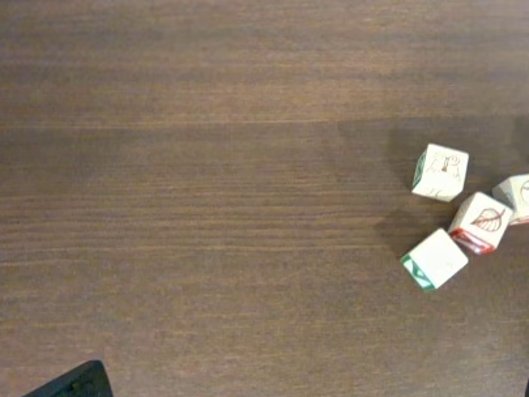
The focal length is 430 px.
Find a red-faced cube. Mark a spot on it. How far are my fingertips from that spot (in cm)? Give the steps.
Where the fingertips would meet: at (317, 382), depth ≈ 9.5 cm
Red-faced cube: at (482, 218), depth ≈ 29.6 cm
Forward = object depth - fingertip depth = 29.6 - 9.5 = 20.1 cm
Right of the fingertips ≈ 11.3 cm
Down from the fingertips ≈ -4.3 cm
Straight-line distance = sqrt(forward^2 + right^2 + down^2) = sqrt(20.1^2 + 11.3^2 + (-4.3)^2) = 23.5 cm
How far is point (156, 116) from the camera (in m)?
0.339
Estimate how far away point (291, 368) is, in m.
0.298
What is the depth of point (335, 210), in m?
0.327
